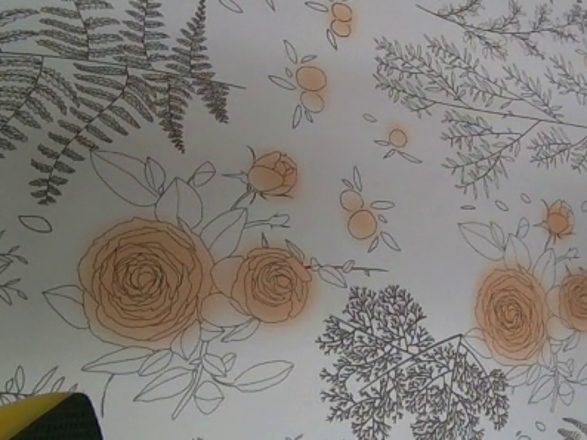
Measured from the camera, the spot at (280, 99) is 22 centimeters away.
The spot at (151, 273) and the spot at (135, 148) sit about 4 centimeters from each other.
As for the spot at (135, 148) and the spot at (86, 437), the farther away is the spot at (135, 148).
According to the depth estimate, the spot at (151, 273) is 19 centimeters from the camera.
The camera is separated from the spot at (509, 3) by 28 centimeters.
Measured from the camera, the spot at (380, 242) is 22 centimeters away.
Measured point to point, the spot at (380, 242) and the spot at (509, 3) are 16 centimeters apart.
